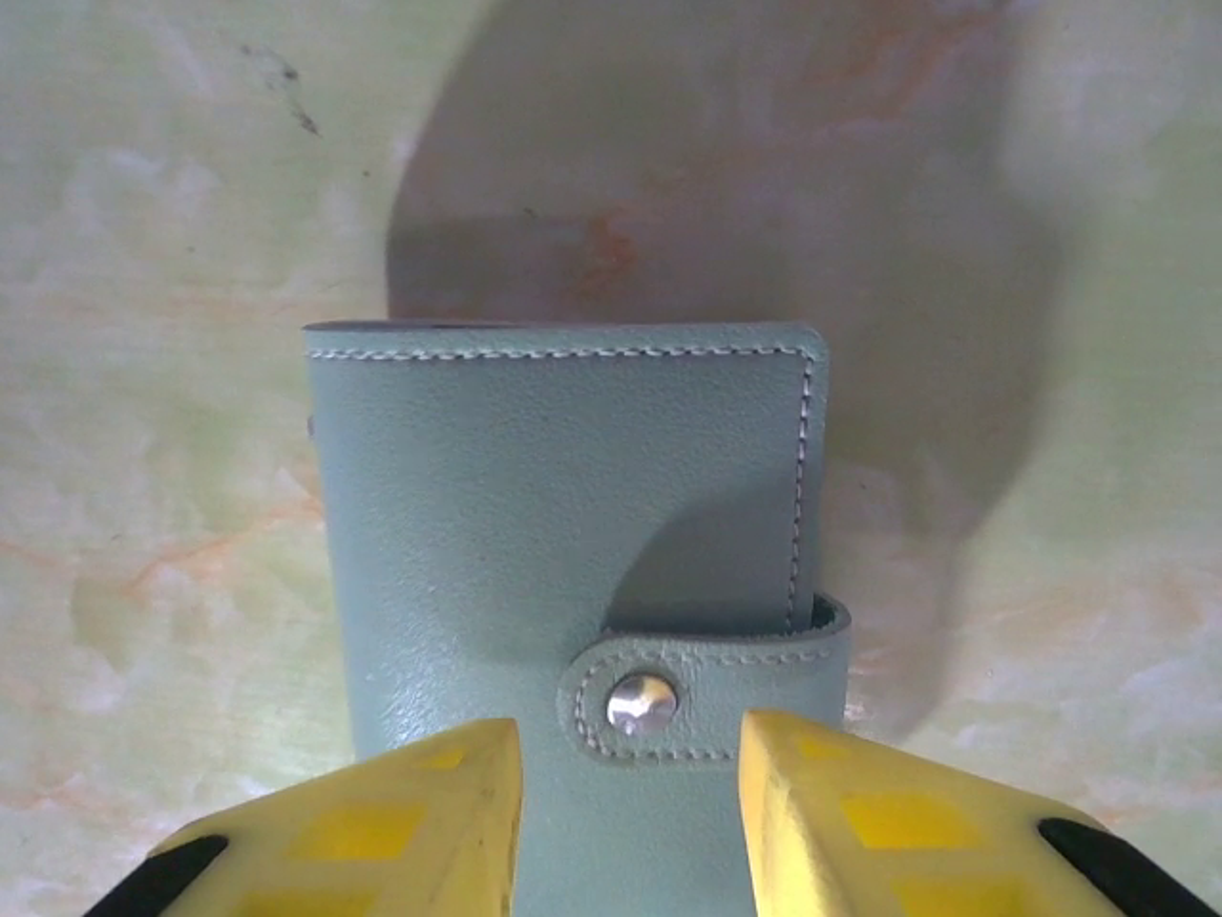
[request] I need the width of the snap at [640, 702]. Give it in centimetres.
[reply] 1.0 cm
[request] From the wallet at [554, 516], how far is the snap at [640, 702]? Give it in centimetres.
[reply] 2.9 cm
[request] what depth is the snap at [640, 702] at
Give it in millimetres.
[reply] 106 mm
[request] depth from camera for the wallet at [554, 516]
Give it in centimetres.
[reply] 10.2 cm
